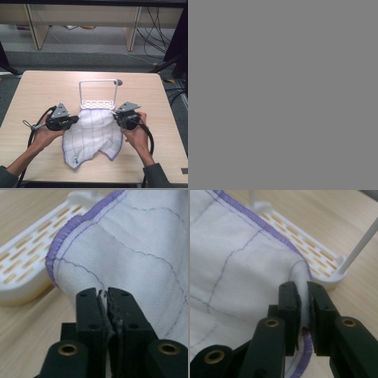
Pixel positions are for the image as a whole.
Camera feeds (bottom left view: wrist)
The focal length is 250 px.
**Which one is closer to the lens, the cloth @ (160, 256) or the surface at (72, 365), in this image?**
The surface at (72, 365)

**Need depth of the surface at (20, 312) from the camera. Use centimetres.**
22.2 centimeters

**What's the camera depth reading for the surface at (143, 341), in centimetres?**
7.7 centimeters

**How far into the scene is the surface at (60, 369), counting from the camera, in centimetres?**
6.2 centimeters

